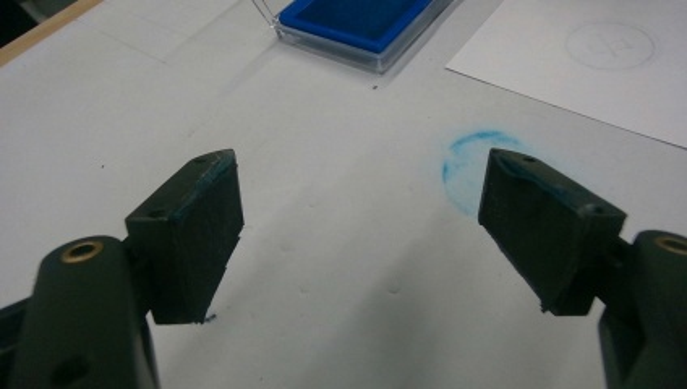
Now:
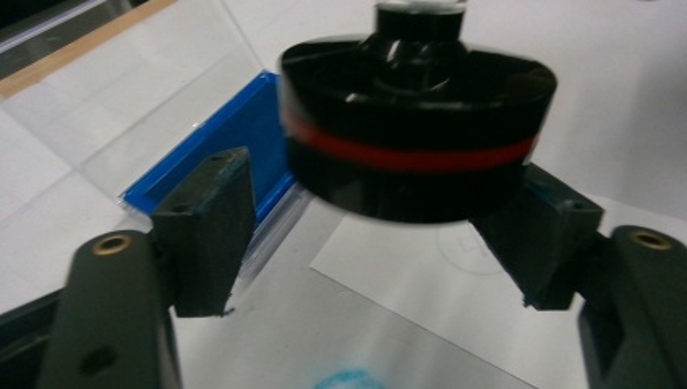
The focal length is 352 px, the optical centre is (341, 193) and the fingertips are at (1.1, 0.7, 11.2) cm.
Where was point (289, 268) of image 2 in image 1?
[425, 70]
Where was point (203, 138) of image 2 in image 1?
out of view
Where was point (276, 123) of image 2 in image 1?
out of view
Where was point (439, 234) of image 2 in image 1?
[569, 42]
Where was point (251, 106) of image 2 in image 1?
out of view
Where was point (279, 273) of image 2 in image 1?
[416, 73]
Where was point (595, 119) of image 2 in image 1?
out of view
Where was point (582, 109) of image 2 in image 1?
out of view
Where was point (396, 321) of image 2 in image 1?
[528, 103]
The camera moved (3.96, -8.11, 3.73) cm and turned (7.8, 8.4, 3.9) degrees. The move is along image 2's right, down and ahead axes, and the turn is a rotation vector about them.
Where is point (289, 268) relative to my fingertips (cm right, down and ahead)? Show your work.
In image 1: (425, 70)
Lens distortion: small
Corrected for the turn = (425, 70) rotated by (-7.8, -8.4, -3.9) degrees = (363, 120)
Shift in y = 120 − 268 = -148 px
Pixels from centre = 120 − 193 = -73 px
Depth = (focal length × move down − pixels from centre × move ahead) / shift = (352 × (-8.11) − (-73) × 3.73) / (-148) = (-2854.72 − (-272.29)) / (-148) = -2582.43 / (-148) = 17.4 cm
Right of the camera = (x − centre x) × depth / focal length = (289 − 341) × 17.4 / 352 = -2.6 cm
Down from the camera = (y − centre y) × depth / focal length = (268 − 193) × 17.4 / 352 = 3.7 cm
From the fingertips = (right, down, depth) − fingertips = (-2.6, 3.7, 17.4) − (1.1, 0.7, 11.2) = (-3.7, 3.0, 6.2) cm
Is that point where the fingertips would close? no
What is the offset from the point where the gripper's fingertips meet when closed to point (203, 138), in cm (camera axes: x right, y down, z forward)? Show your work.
In image 1: out of view, so can't triangulate
Estimated depth ≈ 22.0 cm
Right of the camera = (x − centre x) × depth / focal length = (203 − 341) × 22.0 / 352 = -8.6 cm
Down from the camera = (y − centre y) × depth / focal length = (138 − 193) × 22.0 / 352 = -3.4 cm
From the fingertips = (right, down, depth) − fingertips = (-8.6, -3.4, 22.0) − (1.1, 0.7, 11.2) = (-9.7, -4.1, 10.8) cm
Is that point where the fingertips would close? no
